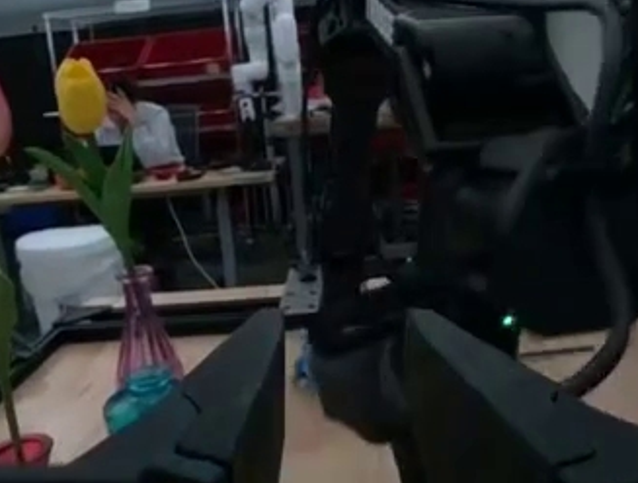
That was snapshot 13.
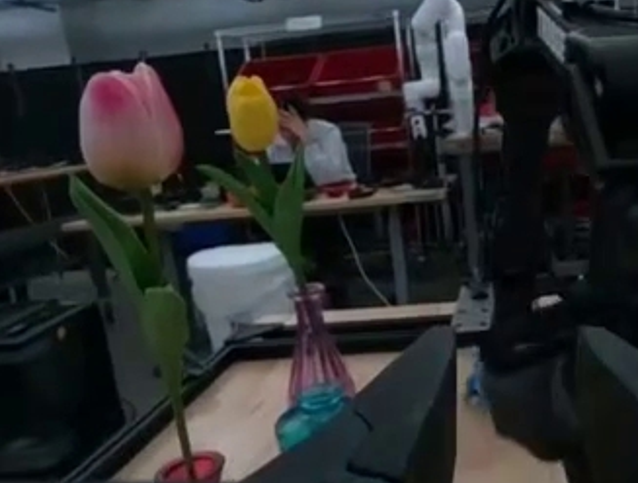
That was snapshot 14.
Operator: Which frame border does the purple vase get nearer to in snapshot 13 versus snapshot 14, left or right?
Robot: left
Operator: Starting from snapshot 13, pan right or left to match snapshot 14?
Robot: left
